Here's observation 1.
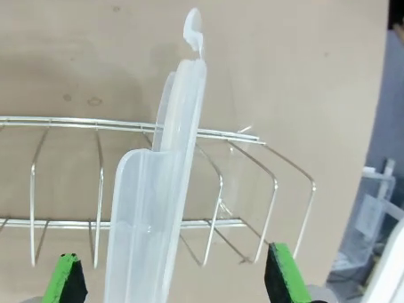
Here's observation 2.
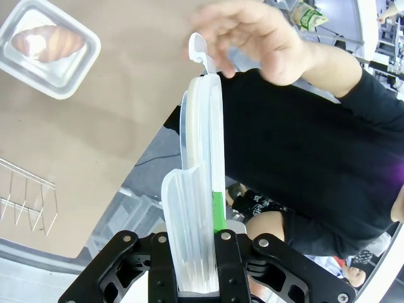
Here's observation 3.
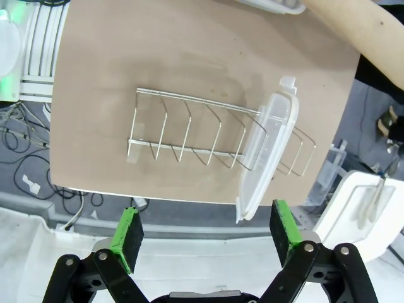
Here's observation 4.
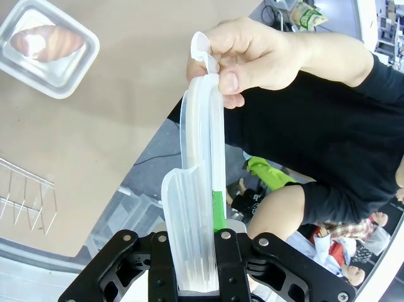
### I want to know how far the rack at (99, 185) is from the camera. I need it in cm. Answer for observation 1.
About 27 cm from the camera.

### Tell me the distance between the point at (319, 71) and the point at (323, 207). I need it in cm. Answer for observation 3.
Around 189 cm.

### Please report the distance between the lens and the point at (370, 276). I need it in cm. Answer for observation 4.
It's 288 cm away.

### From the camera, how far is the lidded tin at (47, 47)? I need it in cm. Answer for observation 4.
That's 30 cm.

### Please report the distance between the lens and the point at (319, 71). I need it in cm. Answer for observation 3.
41 cm.

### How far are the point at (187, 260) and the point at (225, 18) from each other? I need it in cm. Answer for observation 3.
About 157 cm.

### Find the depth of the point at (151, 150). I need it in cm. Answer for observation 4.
The depth is 173 cm.

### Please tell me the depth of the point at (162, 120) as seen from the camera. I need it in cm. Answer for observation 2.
It's 57 cm away.

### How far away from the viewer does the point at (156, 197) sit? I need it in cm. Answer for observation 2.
Depth: 193 cm.

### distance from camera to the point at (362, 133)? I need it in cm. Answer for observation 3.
186 cm, roughly.

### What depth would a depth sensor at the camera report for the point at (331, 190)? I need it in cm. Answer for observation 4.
Estimated at 46 cm.

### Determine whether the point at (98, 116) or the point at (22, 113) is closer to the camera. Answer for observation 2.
Pretty sure it's the point at (22, 113).

